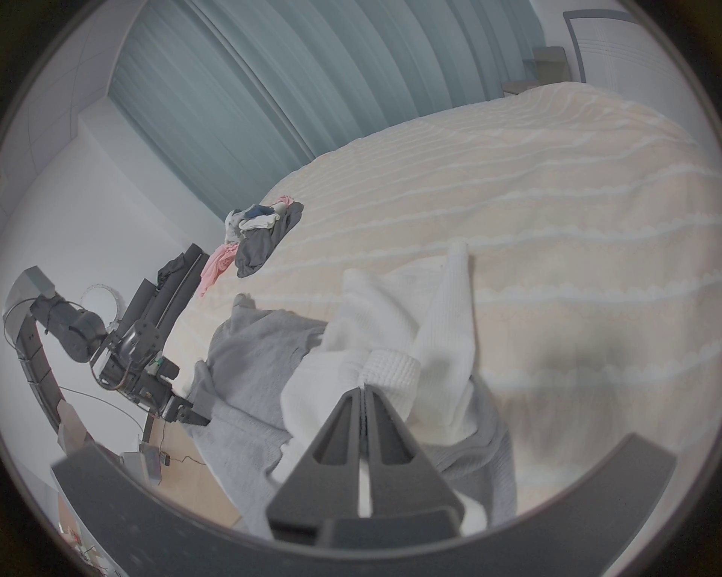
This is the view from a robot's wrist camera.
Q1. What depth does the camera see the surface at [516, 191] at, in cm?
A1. Roughly 21.3 cm.

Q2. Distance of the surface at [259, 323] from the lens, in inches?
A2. The surface at [259, 323] sits about 12.0 in away.

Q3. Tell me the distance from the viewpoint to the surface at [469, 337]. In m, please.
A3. It's about 0.147 m away.

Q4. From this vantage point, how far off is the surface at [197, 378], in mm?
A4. Estimated at 323 mm.

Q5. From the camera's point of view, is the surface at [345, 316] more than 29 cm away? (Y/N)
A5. N

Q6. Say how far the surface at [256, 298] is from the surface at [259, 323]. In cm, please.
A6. Estimated: 12.6 cm.

